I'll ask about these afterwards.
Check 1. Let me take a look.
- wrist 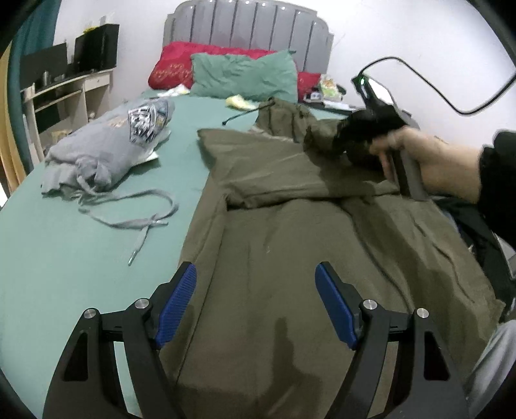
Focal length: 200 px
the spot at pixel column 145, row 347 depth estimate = 47 mm
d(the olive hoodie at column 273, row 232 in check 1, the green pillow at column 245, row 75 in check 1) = 982 mm
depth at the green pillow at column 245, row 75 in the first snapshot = 877 mm
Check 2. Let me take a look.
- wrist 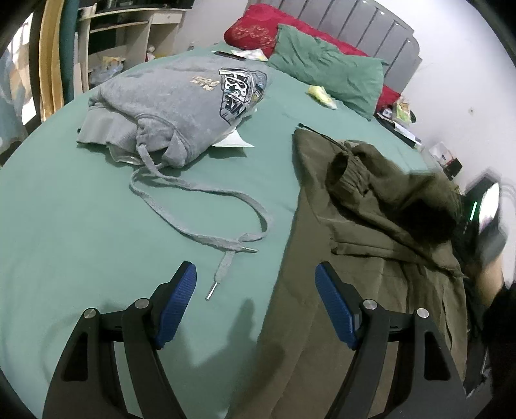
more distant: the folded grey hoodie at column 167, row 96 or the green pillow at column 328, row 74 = the green pillow
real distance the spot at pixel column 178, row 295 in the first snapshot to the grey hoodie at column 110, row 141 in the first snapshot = 326 mm
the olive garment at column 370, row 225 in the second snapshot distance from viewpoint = 276 mm
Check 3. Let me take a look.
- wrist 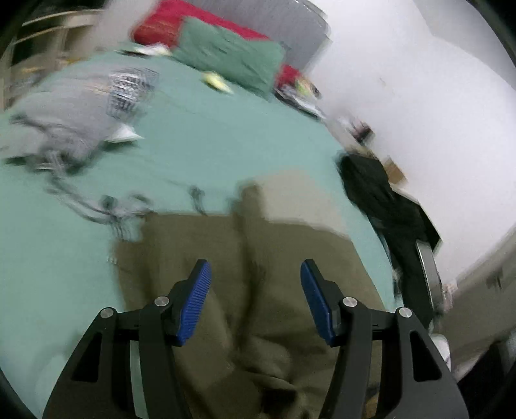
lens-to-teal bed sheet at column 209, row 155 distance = 385 mm
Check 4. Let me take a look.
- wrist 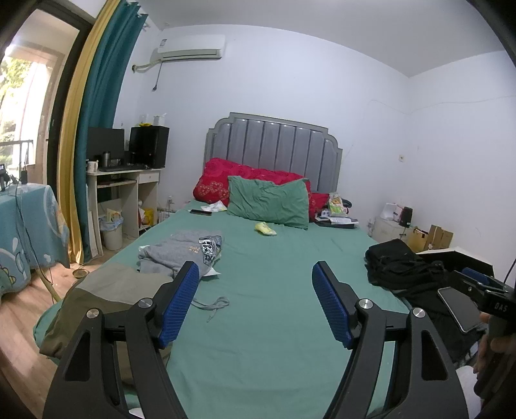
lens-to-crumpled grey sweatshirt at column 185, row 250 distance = 635 mm
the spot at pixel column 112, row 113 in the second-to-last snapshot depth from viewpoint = 228 mm
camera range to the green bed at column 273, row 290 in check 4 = 632 mm
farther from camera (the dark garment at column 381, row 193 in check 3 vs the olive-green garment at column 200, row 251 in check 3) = the dark garment
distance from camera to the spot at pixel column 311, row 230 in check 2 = 243 mm
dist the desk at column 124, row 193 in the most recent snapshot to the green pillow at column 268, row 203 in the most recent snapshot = 1364 mm
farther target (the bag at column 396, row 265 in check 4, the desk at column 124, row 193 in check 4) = the desk
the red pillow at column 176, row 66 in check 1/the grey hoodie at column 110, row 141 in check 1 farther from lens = the red pillow
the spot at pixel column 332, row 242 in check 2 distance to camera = 245 mm
